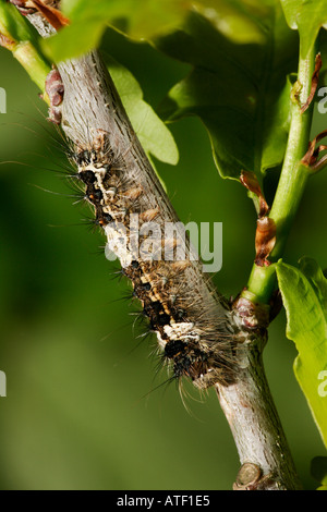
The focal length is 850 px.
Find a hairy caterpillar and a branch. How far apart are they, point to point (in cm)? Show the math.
Hairy caterpillar: at (155, 273), depth ≈ 10.2 cm
Branch: at (197, 294), depth ≈ 10.2 cm
Offset across the image ≈ 0.6 cm
Depth offset = 10.2 - 10.2 = 0.0 cm
Total distance = √(offset across the image² + depth offset²) = √(0.6² + 0.0²) = 0.6 cm
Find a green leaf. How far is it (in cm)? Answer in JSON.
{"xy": [143, 117], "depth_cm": 11.4}
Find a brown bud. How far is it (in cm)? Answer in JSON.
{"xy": [264, 241], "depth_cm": 9.9}
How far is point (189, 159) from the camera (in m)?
0.14
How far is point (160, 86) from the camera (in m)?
0.14
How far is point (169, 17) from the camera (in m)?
0.07
